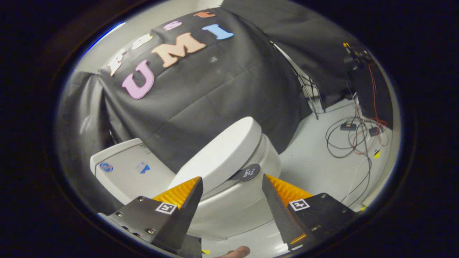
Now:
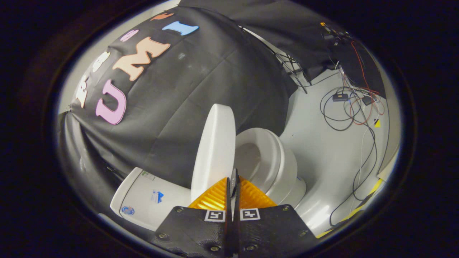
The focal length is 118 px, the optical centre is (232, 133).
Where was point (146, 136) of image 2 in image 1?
[157, 118]
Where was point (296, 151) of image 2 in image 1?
[290, 169]
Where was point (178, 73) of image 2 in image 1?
[205, 72]
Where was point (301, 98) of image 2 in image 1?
[311, 123]
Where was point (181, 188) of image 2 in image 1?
[169, 171]
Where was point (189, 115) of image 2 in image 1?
[202, 111]
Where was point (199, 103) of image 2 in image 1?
[214, 103]
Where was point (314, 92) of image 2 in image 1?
[325, 120]
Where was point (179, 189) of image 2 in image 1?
[166, 171]
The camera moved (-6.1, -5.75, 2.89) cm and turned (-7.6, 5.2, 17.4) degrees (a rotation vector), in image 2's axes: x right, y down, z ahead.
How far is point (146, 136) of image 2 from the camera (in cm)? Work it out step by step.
Same point in image 1: (157, 118)
Lens distortion: too large to triangulate
Depth ≈ 59.6 cm
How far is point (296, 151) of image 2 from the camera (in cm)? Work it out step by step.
Same point in image 1: (290, 169)
Lens distortion: too large to triangulate
Depth ≈ 60.8 cm
